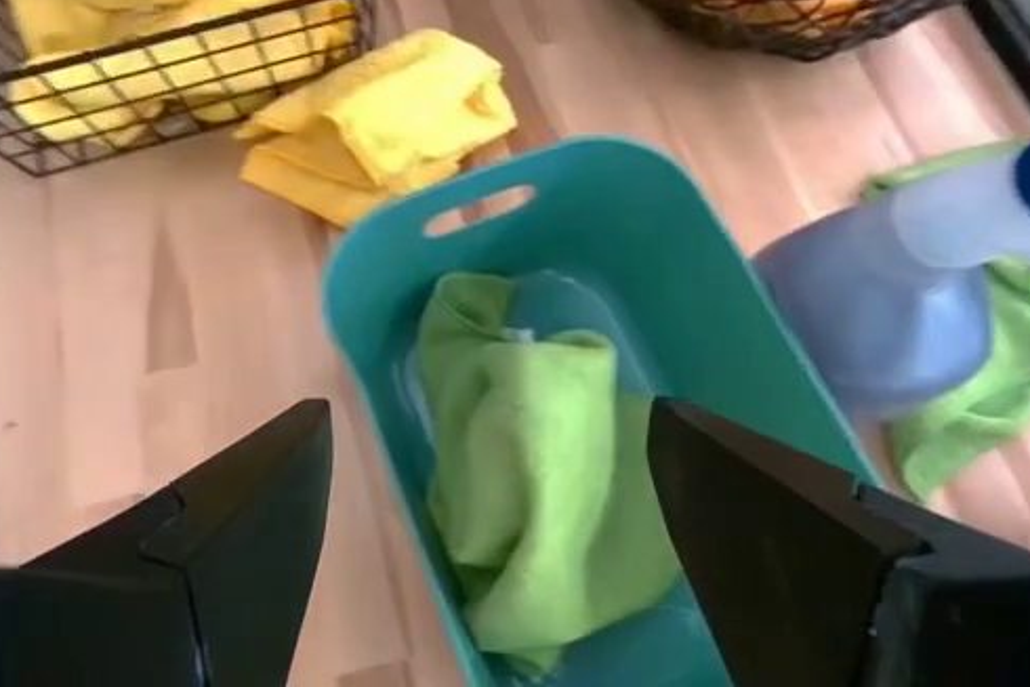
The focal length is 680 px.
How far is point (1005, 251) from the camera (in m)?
0.23
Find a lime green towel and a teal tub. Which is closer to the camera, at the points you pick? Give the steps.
Lime green towel: at (528, 459), depth ≈ 27.9 cm
Teal tub: at (383, 269), depth ≈ 35.3 cm
Compare the depths: 27.9 < 35.3
Answer: lime green towel
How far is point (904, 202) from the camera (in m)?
0.26
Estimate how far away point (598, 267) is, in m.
0.42
